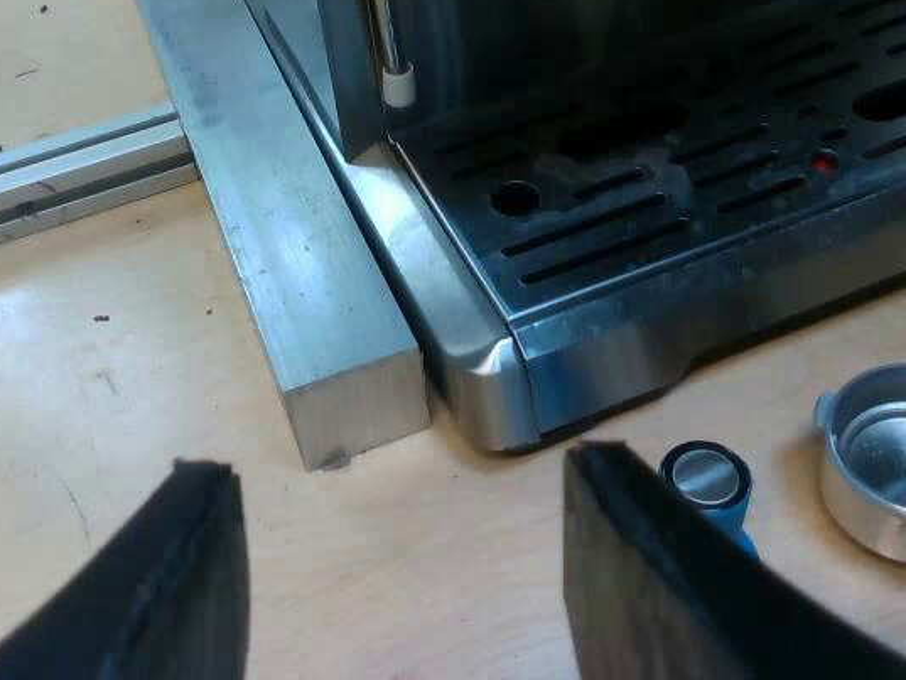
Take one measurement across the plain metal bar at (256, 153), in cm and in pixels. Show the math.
True size ≈ 5.0 cm
Edges: (201, 174), (311, 134)
Size in pixels = √((311 − 201)² + (174 − 134)²) = 117 px
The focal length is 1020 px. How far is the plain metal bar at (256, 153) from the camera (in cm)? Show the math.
Depth = focal length × true size ÷ size in pixels = 1020 × 5.0 ÷ 117 = 43.6 cm
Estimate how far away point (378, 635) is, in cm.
34.4
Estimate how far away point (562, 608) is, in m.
0.34
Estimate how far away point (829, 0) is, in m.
0.45
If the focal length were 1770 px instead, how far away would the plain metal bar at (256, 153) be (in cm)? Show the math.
Depth = focal length × true size ÷ size in pixels = 1770 × 5.0 ÷ 117 = 75.6 cm
